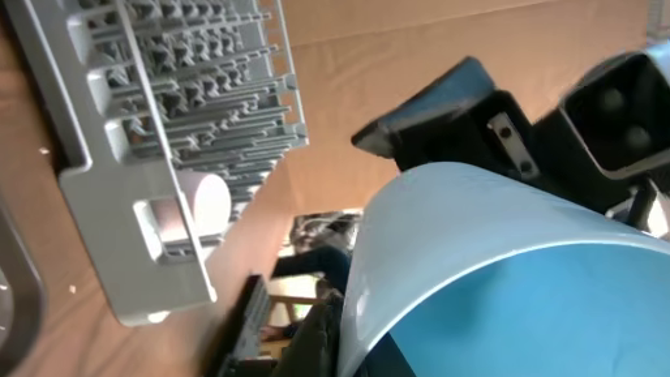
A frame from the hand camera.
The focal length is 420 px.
**Question:** Which is at a greater distance from the camera, the spot at 519,81 or the spot at 266,161?
**Answer:** The spot at 519,81.

**Question:** From the camera, how far is the spot at 276,214?
**Answer:** 0.925 m.

**Question:** Which of the spot at 244,141 or the spot at 89,61 is the shorter distance from the camera?
**Answer:** The spot at 89,61.

**Question:** In the actual world, the spot at 625,28 is how far from the spot at 276,214?
**Answer:** 0.800 m.

**Question:** So how far is the spot at 266,161 from the spot at 244,141?
**Answer:** 0.061 m.

**Question:** Distance of the spot at 144,75 relative to the spot at 519,81?
**Answer:** 0.791 m.

